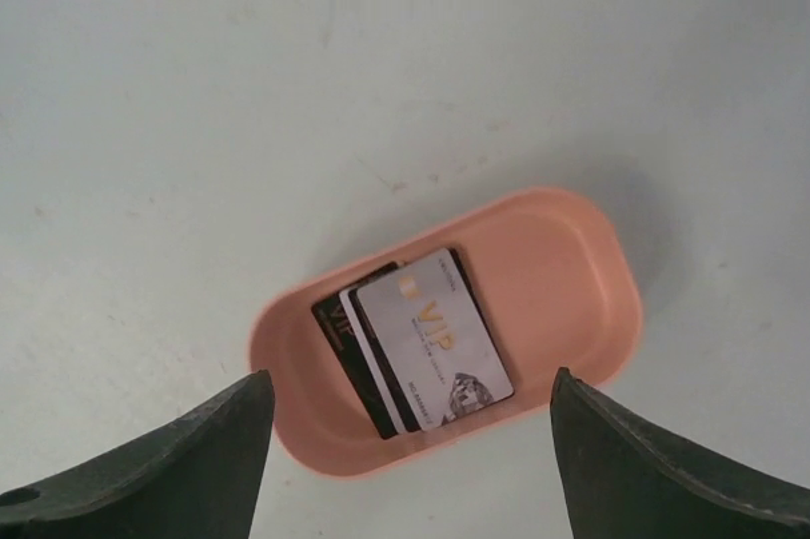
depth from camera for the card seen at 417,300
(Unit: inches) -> Approximately 12.1in
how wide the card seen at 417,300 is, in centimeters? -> Approximately 5.6cm
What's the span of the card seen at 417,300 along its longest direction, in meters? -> Approximately 0.086m
